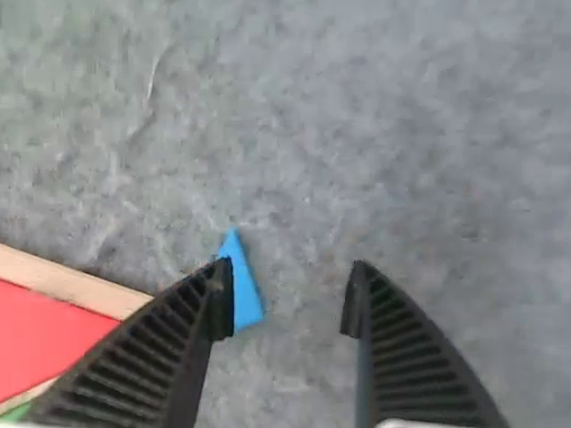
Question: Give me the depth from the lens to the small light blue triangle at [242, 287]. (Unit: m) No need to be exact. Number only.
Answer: 0.19

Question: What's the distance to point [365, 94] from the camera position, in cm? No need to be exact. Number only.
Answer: 22

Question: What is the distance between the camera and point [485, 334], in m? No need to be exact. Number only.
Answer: 0.22

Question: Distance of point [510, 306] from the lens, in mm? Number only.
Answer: 225

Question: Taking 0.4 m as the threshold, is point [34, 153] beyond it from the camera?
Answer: No

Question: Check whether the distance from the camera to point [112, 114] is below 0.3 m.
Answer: Yes

